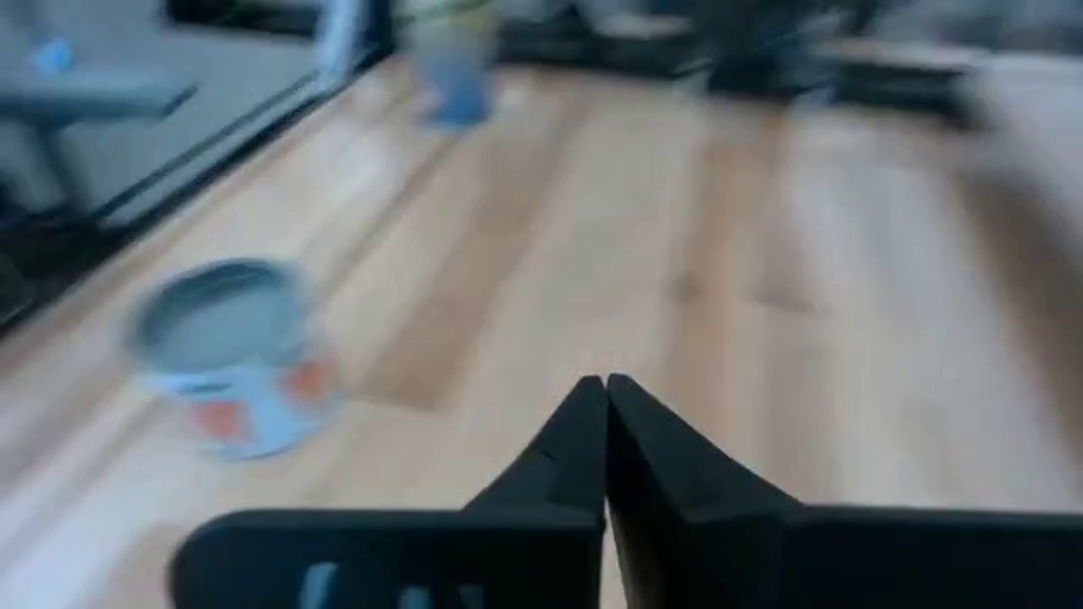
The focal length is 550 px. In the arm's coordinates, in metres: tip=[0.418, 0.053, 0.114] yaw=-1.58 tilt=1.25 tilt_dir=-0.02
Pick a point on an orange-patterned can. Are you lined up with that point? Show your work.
Orange-patterned can: at (227, 347)
Spot straight below the gripper: below the image
Gap right in the image ~ -0.132 m
Gap up in the image ~ 0.080 m
Image right, in the arm's axes = (cos(yaw), sin(yaw)) = (cos(-1.58), sin(-1.58)) = (-0.009, -1.000)
Image up, in the arm's axes = (-sin(yaw), cos(yaw)) = (1.000, -0.009)
Move = gap right * image right + gap up * image up = -0.132 * (-0.009, -1.000) + 0.080 * (1.000, -0.009) = (0.081, 0.131) m
Target = tip + move = (0.418, 0.053) + (0.081, 0.131) = (0.499, 0.184) m
Length of the move = sqrt(0.081**2 + 0.131**2) = 0.154 m
Lined up (within 0.02 m)? 0.154 >= 0.02, so no
